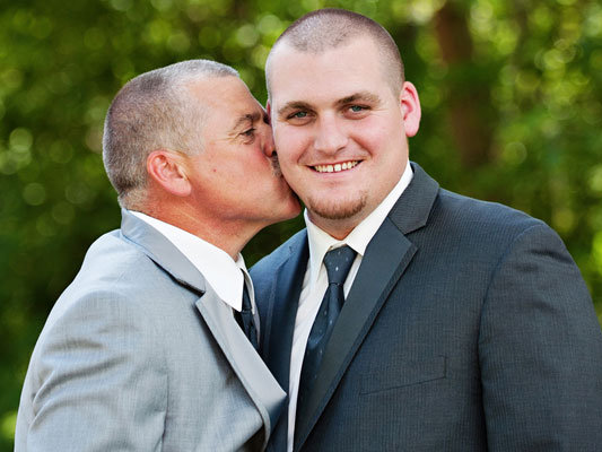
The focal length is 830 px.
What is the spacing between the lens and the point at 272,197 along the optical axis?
2.86 m

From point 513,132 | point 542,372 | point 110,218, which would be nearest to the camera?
point 542,372

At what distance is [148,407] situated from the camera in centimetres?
218

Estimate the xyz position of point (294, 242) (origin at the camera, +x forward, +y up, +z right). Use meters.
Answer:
(3.12, -0.06, -0.03)

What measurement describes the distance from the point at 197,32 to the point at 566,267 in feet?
19.2

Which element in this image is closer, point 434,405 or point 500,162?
point 434,405

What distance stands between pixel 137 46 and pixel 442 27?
108 inches

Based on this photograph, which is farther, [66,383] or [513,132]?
[513,132]

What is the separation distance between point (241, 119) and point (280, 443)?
3.58 ft

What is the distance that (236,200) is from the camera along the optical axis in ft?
9.19

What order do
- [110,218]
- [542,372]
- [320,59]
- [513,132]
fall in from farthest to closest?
1. [110,218]
2. [513,132]
3. [320,59]
4. [542,372]

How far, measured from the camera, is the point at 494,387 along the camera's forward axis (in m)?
2.14

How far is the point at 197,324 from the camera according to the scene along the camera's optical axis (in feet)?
7.91

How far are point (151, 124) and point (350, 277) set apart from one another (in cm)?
84

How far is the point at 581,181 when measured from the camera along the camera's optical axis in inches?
233

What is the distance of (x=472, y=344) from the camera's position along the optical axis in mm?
2215

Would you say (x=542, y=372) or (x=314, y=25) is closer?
(x=542, y=372)

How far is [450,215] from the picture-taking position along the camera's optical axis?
98.0 inches

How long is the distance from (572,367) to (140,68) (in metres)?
5.78

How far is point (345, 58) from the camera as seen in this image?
8.31 ft

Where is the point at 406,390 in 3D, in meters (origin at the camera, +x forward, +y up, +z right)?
(2.24, -0.44, 0.28)

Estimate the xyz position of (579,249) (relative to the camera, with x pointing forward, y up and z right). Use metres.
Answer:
(6.53, -0.18, 2.19)

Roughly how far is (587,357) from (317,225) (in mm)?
973
